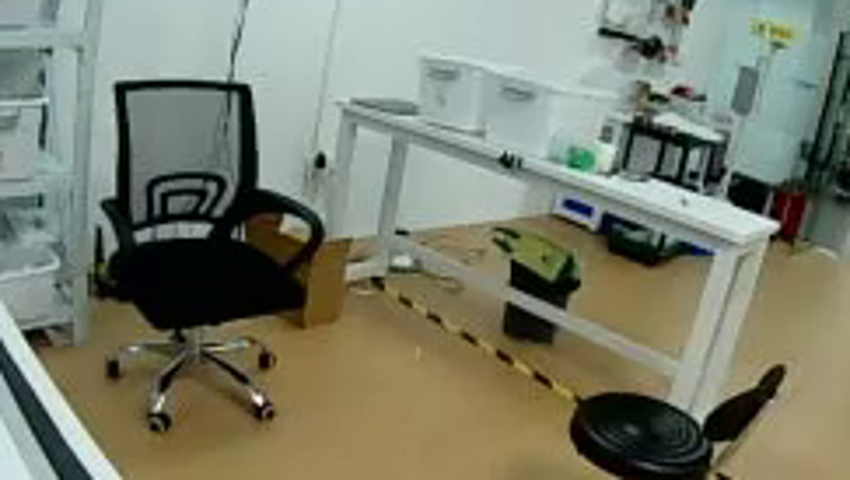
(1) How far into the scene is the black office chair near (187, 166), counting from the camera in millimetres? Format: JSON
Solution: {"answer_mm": 1945}
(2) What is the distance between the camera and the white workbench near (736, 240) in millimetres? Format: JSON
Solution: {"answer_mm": 1890}
